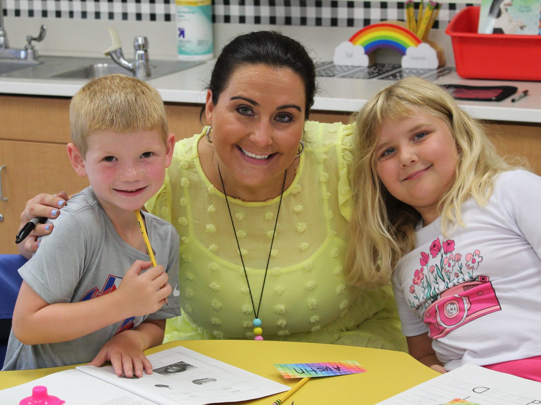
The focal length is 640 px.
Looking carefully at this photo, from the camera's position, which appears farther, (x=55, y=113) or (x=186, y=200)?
(x=55, y=113)

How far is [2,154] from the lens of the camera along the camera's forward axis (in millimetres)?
2431

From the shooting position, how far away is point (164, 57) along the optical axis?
9.47 ft

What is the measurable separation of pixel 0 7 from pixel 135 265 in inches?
87.3

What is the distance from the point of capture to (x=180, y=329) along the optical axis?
163cm

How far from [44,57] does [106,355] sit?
2.28 meters

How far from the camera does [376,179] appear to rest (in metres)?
1.47

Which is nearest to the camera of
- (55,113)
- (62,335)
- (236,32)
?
(62,335)

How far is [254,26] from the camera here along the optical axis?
9.14 ft

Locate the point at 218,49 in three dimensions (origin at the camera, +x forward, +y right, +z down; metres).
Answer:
(2.85, -0.23, -0.68)

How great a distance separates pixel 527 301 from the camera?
4.16 ft

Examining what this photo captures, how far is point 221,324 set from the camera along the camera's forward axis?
1505mm

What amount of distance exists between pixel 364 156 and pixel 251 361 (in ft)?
2.02

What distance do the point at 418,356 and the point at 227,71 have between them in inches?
30.3

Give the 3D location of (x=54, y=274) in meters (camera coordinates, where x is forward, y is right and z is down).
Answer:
(1.05, -0.36, 0.12)

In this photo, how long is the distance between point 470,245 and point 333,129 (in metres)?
0.46

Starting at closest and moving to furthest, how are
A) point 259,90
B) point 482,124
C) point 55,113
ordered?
point 259,90
point 482,124
point 55,113

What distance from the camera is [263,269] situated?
148cm

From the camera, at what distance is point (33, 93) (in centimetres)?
228

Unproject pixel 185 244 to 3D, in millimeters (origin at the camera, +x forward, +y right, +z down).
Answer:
(1491, -199, 98)

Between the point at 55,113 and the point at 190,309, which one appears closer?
the point at 190,309

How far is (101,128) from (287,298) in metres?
0.62

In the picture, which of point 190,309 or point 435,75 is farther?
point 435,75
